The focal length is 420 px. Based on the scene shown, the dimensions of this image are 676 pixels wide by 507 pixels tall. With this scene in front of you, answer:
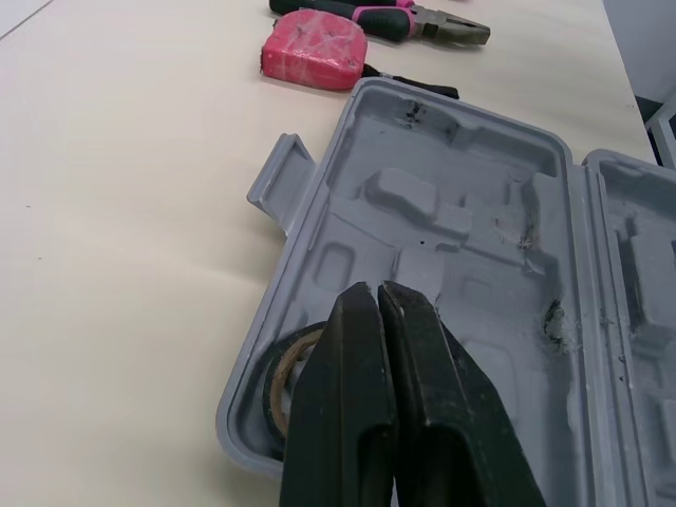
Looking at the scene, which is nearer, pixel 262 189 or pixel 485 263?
pixel 262 189

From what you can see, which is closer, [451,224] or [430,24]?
[451,224]

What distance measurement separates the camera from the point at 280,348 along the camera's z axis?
138 millimetres

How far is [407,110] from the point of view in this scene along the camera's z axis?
0.745 feet

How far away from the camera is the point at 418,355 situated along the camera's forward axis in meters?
0.066

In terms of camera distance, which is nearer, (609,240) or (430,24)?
(609,240)

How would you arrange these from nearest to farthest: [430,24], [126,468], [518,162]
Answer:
[126,468] < [518,162] < [430,24]

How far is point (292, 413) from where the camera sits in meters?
0.062

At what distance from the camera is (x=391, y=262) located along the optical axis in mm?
171

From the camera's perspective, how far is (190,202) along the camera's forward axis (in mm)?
182

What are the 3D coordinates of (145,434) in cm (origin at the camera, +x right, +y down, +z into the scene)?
(-6.1, 5.7, 13.0)

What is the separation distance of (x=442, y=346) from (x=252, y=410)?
3.12 inches

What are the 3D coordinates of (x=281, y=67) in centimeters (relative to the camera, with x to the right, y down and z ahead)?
(-3.3, -10.8, 23.7)

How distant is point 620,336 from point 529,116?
0.156 metres

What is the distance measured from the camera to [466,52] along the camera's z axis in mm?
294

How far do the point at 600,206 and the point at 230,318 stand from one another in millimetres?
180

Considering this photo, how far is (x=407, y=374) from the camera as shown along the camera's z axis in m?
0.063

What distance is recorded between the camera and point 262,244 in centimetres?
17.5

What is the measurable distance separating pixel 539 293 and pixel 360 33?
18.9 centimetres

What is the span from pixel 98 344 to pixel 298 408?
114 mm

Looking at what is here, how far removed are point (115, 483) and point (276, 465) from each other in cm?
5.0

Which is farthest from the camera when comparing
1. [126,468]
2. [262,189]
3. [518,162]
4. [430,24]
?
[430,24]

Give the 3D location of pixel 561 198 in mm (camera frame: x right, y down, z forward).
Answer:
(111, -28, 205)
